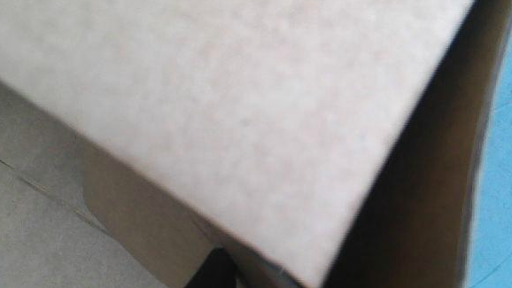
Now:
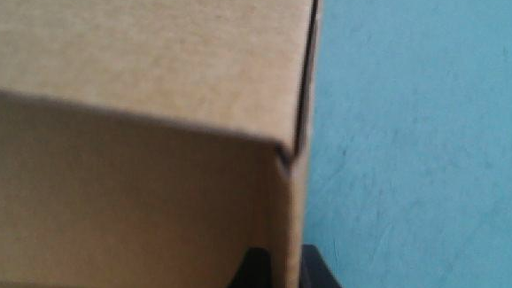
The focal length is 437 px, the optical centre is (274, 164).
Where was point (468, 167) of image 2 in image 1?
out of view
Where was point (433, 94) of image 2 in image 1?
out of view
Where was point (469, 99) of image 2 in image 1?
out of view
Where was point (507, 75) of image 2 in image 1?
out of view
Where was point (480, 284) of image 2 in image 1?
out of view
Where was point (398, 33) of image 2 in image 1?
out of view
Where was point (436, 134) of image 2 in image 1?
out of view
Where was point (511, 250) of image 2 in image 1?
out of view
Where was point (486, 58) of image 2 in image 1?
out of view
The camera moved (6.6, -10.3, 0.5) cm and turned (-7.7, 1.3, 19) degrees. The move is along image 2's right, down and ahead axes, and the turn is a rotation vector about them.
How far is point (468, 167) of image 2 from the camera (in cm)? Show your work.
Same point in image 1: out of view, so can't triangulate
Depth by eye ≈ 25.5 cm
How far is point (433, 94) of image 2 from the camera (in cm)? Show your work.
Same point in image 1: out of view, so can't triangulate
Depth by eye ≈ 25.7 cm
